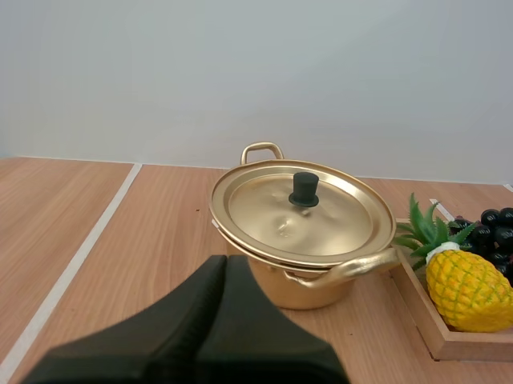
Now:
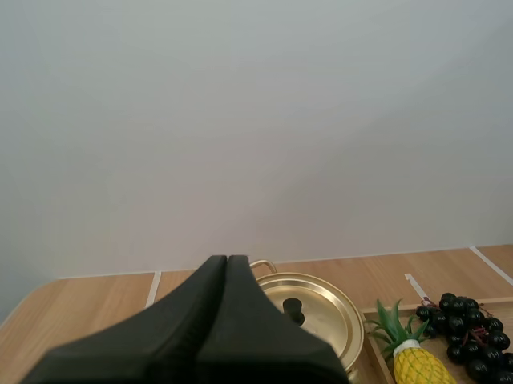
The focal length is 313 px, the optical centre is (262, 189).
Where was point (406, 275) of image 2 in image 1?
[432, 200]
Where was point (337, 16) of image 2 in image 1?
out of view
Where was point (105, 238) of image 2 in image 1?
[79, 117]
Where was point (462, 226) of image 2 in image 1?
[495, 164]
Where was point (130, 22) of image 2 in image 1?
out of view
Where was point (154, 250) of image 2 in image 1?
[137, 143]
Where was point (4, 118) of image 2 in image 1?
out of view
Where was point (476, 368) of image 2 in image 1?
out of view
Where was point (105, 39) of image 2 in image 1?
out of view
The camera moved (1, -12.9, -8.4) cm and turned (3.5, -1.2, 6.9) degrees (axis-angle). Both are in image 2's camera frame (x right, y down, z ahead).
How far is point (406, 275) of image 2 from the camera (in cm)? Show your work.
Match in image 1: (432, 200)
Lens distortion: small
With the camera's turn undone = (432, 200) rotated by (-3.5, 1.2, -6.9) degrees = (442, 198)
Shift in y = 198 − 275 = -77 px
Pixels from centre = 198 − 189 = 9 px
Depth = (focal length × move down − pixels from centre × move ahead) / shift = (313 × (-12.9) − 9 × (-8.4)) / (-77) = (-4037.7 − (-75.6)) / (-77) = -3962.1 / (-77) = 51.5 cm
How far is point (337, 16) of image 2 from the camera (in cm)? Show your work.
Match in image 1: out of view, so can't triangulate
Depth by eye ≈ 39.0 cm
